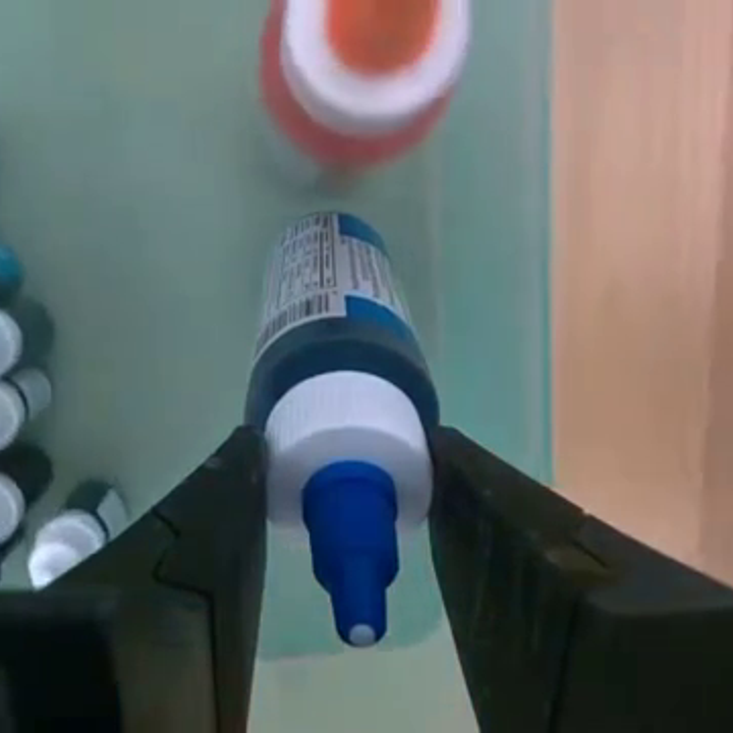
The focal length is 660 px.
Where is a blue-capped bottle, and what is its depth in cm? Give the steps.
Location: (341, 389)
Edge pixels: (246, 421), (425, 435)
Span in pixels = √((425 − 246)² + (435 − 421)²) = 180 px
Actual span ≈ 3.0 cm
Distance = focal length × actual span ÷ span in pixels = 660 × 3.0 ÷ 180 = 11.0 cm
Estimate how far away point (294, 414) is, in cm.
10.1
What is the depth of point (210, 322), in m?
0.198
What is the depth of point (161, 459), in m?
0.206
